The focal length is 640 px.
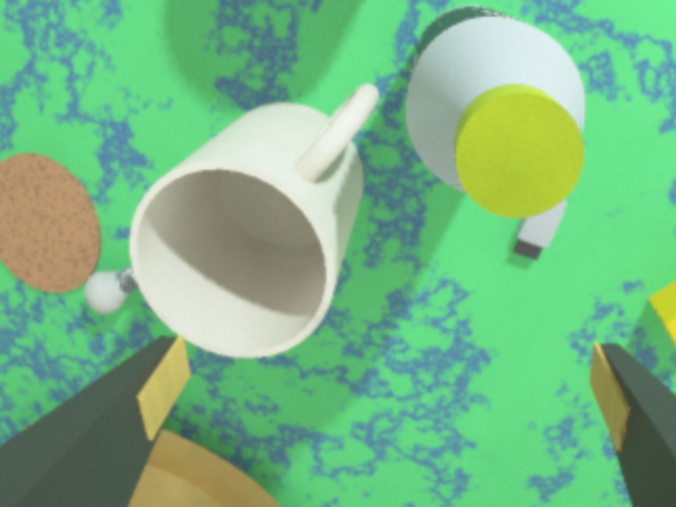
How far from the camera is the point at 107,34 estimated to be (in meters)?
0.32

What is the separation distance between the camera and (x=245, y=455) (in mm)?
423

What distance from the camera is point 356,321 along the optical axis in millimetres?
367

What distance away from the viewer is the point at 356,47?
304 mm

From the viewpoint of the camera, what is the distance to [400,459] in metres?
0.41

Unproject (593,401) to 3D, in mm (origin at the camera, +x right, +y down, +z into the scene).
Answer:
(154, 96, 372)

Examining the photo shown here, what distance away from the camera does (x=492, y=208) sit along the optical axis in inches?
5.74

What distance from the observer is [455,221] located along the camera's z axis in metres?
0.33

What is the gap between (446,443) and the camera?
0.40 m
